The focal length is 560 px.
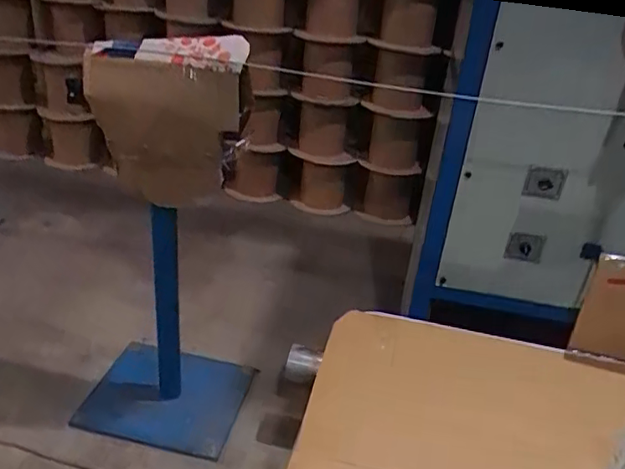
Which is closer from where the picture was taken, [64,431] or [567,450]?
[567,450]

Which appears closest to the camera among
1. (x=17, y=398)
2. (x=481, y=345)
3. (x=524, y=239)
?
(x=481, y=345)

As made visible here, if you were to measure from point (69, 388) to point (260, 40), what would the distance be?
66.09 inches

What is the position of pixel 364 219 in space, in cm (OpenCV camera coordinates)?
(27.0, -7.7, 291.4)

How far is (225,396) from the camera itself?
1761 mm

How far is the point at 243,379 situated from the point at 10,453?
68.1 cm

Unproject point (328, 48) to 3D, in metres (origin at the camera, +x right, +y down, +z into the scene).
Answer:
(0.061, -0.694, 2.069)

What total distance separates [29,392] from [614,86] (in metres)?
1.787

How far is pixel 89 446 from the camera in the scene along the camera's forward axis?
1495 mm

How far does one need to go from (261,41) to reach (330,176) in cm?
69.2

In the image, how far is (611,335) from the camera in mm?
902

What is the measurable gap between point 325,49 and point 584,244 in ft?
3.725

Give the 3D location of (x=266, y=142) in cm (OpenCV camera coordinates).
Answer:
(-21.3, -42.8, 259.5)

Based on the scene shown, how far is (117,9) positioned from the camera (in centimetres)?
252.2

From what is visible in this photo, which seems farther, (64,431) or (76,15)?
(76,15)

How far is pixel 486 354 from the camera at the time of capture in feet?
2.900

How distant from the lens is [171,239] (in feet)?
4.589

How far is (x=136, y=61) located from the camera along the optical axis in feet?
3.733

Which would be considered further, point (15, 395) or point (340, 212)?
point (340, 212)

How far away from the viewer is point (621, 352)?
922mm

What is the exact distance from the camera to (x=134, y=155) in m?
1.222

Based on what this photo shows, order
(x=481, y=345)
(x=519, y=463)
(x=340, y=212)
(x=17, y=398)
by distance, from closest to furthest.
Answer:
(x=519, y=463)
(x=481, y=345)
(x=17, y=398)
(x=340, y=212)

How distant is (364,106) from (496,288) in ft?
3.668
